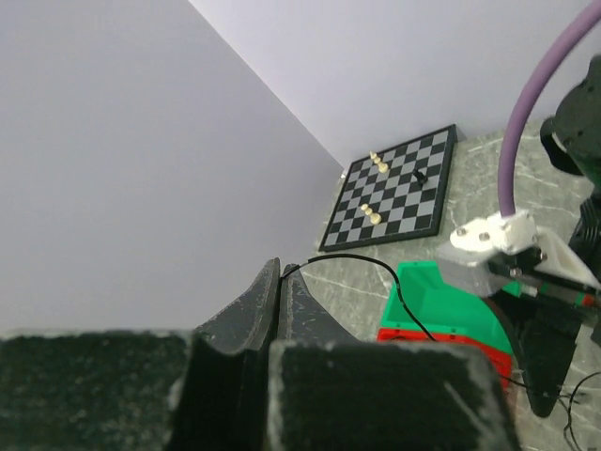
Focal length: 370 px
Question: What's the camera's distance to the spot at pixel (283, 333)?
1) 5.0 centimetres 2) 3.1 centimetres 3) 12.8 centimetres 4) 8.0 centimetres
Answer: 4

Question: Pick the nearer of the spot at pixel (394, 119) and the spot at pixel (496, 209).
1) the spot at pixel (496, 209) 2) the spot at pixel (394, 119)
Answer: 1

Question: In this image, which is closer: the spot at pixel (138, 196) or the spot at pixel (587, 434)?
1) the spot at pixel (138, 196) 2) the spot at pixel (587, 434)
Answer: 2

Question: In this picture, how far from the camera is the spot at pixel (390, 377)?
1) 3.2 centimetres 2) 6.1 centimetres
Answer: 1

